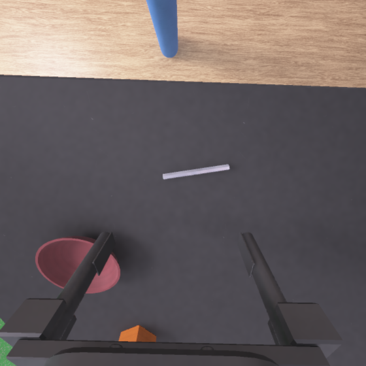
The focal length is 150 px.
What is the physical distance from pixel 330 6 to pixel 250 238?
1238 mm

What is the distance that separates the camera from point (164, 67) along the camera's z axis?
795mm

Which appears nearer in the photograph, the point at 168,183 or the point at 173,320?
the point at 168,183

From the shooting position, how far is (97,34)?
737mm

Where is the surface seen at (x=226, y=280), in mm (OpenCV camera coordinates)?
(74, 163, 254)

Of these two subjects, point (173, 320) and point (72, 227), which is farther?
point (173, 320)

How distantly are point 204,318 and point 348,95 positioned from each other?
404 mm

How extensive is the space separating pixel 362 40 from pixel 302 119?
3.923ft

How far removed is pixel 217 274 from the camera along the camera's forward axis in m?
0.247

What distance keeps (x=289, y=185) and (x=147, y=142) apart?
0.573 feet

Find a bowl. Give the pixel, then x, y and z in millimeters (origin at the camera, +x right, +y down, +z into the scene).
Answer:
(68, 259), at (-167, 112, 220)

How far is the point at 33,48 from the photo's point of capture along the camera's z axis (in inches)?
29.73

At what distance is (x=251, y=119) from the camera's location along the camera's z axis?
0.496ft

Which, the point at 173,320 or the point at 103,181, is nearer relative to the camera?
the point at 103,181

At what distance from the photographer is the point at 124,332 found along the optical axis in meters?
0.309

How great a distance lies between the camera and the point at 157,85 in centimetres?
13.8

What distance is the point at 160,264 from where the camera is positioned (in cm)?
23.5

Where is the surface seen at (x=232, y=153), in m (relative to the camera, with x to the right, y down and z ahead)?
(0.055, -0.032, 0.165)
